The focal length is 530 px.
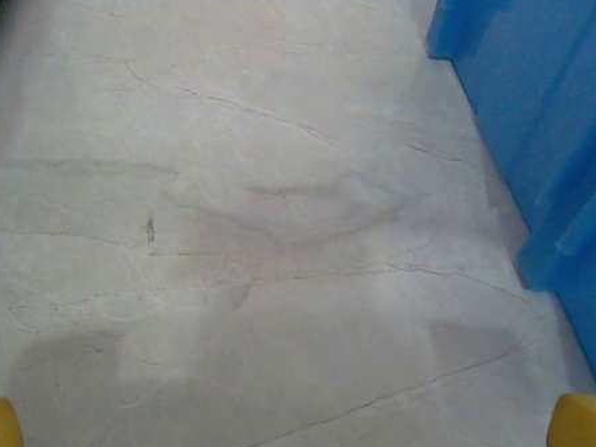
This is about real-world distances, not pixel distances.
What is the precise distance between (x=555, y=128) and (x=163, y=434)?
0.518 ft

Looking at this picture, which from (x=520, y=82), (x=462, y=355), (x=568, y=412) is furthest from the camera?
(x=520, y=82)

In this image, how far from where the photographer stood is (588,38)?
0.160 meters

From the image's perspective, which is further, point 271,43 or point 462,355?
point 271,43

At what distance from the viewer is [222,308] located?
0.560ft

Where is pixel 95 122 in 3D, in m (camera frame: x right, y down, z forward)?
(-0.085, -0.043, 0.219)

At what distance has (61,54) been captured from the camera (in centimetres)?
24.7

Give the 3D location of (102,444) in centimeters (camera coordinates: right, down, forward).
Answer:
(-5.3, 6.0, 14.0)

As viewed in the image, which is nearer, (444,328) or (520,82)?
(444,328)

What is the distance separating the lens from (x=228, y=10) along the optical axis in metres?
0.285

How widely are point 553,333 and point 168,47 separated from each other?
0.689 feet

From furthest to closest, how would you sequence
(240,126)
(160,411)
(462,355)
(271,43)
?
(271,43), (240,126), (462,355), (160,411)

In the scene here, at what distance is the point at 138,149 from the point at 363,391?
128 mm

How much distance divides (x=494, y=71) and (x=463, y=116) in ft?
0.087

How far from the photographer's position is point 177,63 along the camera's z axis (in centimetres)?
25.0

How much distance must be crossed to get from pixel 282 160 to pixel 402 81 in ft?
0.271

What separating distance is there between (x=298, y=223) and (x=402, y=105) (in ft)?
0.290

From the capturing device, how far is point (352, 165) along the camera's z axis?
21.8cm

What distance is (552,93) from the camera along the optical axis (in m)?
0.181

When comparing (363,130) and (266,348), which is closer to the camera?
(266,348)

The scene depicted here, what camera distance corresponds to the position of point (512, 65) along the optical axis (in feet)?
0.681

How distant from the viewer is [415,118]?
9.47 inches

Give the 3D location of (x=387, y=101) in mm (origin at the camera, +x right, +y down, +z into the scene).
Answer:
(41, -57, 247)
